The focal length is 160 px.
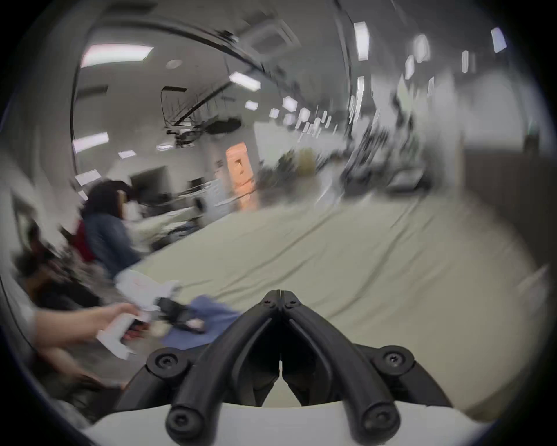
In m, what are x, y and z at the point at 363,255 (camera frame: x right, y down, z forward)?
(0.313, 0.120, 0.548)

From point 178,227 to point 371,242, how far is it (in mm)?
1665

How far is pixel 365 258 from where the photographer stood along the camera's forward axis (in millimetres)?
528

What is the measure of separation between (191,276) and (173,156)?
26.560ft

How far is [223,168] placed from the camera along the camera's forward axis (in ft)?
28.30

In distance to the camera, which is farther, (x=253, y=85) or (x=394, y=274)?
(x=253, y=85)

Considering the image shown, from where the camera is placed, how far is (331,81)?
5.42 meters

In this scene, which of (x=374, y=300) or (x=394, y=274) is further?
(x=394, y=274)

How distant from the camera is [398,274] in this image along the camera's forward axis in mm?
406

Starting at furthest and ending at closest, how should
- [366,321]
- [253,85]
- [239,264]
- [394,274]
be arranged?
[253,85]
[239,264]
[394,274]
[366,321]

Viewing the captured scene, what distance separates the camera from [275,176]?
24.696ft

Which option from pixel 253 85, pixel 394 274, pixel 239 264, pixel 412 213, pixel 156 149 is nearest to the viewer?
pixel 394 274

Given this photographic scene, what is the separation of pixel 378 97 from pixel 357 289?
22.445 ft

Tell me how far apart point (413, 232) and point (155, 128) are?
29.587ft

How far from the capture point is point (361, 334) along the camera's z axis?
0.27m

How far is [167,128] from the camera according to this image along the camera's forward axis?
5.81m

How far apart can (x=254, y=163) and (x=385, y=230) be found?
7844 millimetres

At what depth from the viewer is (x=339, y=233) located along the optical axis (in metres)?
0.77

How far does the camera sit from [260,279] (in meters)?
0.53

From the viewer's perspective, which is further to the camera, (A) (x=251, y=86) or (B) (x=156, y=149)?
(B) (x=156, y=149)

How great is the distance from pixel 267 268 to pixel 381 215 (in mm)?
768

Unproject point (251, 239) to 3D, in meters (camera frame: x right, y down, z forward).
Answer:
(-0.146, 0.086, 0.885)

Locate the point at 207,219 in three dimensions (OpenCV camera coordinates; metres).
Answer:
(-1.341, -0.067, 2.964)
